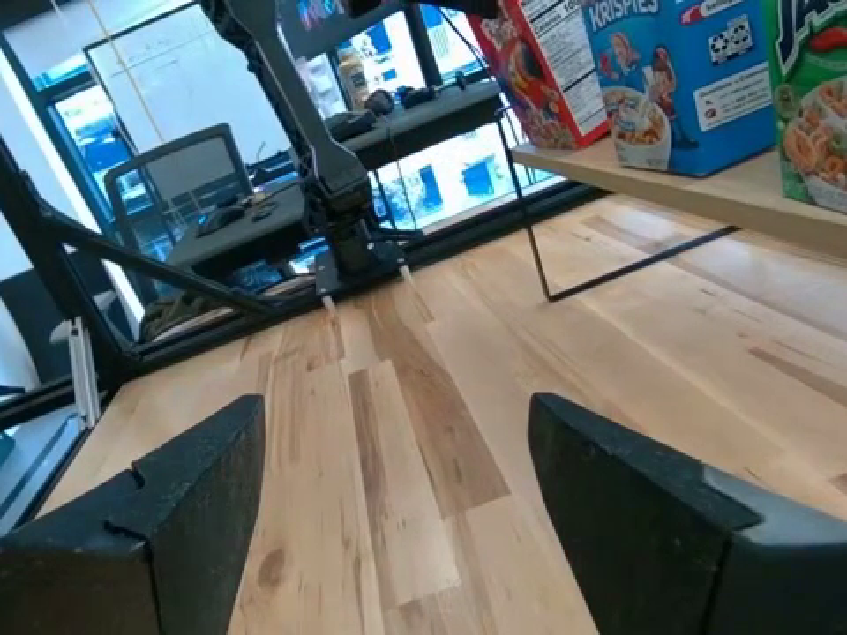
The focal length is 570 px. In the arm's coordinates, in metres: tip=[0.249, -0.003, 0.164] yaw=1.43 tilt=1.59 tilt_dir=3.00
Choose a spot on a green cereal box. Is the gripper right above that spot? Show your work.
Green cereal box: at (835, 36)
Spot straight below the gripper: below the image
Gap right in the image: about 0.147 m
Gap up in the image: about 0.087 m
Image right, in the arm's axes = (cos(yaw), sin(yaw)) = (cos(1.43), sin(1.43)) = (0.140, 0.990)
Image up, in the arm's axes = (-sin(yaw), cos(yaw)) = (-0.990, 0.140)
Move = gap right * image right + gap up * image up = 0.147 * (0.140, 0.990) + 0.087 * (-0.990, 0.140) = (-0.066, 0.158) m
New position = tip + move = (0.249, -0.003) + (-0.066, 0.158) = (0.183, 0.155) m
Length of the move = sqrt((-0.066)^2 + 0.158^2) = 0.171 m
Lined up (within 0.02 m)? 0.171 >= 0.02, so no
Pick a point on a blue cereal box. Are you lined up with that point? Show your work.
Blue cereal box: at (678, 50)
Spot straight below the gripper: below the image
Gap right in the image: about 0.147 m
Gap up in the image: about 0.168 m
Image right, in the arm's axes = (cos(yaw), sin(yaw)) = (cos(1.43), sin(1.43)) = (0.140, 0.990)
Image up, in the arm's axes = (-sin(yaw), cos(yaw)) = (-0.990, 0.140)
Move = gap right * image right + gap up * image up = 0.147 * (0.140, 0.990) + 0.168 * (-0.990, 0.140) = (-0.146, 0.169) m
New position = tip + move = (0.249, -0.003) + (-0.146, 0.169) = (0.103, 0.166) m
Length of the move = sqrt((-0.146)^2 + 0.169^2) = 0.223 m
Lined up (within 0.02 m)? 0.223 >= 0.02, so no
